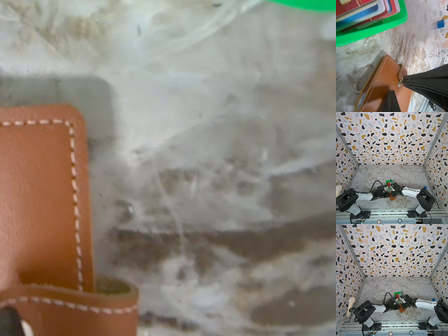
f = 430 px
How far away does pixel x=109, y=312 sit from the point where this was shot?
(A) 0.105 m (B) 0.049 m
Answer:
(A) 0.105 m
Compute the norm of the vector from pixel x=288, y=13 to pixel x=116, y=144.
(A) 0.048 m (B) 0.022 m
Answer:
(A) 0.048 m
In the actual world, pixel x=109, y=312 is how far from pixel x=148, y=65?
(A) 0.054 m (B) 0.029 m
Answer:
(A) 0.054 m
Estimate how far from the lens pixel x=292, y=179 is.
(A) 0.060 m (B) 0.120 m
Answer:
(B) 0.120 m
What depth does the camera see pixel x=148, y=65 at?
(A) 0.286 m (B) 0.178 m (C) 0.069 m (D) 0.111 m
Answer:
(D) 0.111 m
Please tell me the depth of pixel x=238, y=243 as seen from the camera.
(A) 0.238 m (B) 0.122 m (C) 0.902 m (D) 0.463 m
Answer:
(B) 0.122 m
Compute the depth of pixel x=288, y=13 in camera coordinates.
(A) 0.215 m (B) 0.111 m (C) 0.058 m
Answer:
(B) 0.111 m
